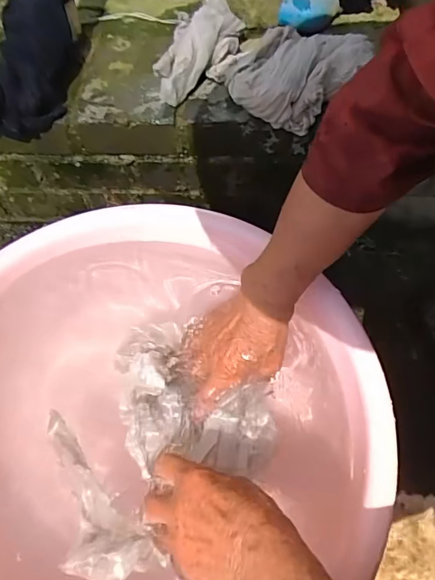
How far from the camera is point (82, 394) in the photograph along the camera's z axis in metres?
0.510

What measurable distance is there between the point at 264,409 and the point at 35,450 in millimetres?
233

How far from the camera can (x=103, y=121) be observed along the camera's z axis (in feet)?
1.653

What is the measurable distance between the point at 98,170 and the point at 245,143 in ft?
0.631

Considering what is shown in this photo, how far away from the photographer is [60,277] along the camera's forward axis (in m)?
0.531

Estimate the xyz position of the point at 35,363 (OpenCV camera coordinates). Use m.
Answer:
(-0.196, 0.078, 0.496)

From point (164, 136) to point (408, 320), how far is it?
38.2 centimetres

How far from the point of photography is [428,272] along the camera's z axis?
2.053 feet

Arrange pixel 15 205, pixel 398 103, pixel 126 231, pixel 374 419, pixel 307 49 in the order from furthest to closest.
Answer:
pixel 15 205 > pixel 126 231 > pixel 307 49 > pixel 374 419 > pixel 398 103

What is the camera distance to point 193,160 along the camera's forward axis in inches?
21.68

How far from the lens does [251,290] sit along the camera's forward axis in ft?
1.350

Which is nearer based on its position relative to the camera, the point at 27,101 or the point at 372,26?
the point at 27,101

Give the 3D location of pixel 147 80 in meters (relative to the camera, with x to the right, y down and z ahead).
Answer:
(-0.083, -0.247, 0.528)

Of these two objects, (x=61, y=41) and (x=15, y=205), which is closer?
(x=61, y=41)

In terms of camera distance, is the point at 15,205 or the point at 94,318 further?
the point at 15,205

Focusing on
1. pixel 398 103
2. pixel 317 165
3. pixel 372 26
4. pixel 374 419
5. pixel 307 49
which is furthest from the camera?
pixel 372 26

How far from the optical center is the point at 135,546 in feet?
1.314

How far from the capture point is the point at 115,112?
509 millimetres

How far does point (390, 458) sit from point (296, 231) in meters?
0.194

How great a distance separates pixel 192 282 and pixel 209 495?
265 mm

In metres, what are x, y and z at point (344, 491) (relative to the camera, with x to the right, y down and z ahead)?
(0.115, 0.182, 0.425)

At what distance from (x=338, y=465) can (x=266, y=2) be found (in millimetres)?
540

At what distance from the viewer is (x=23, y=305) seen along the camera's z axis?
49.9cm
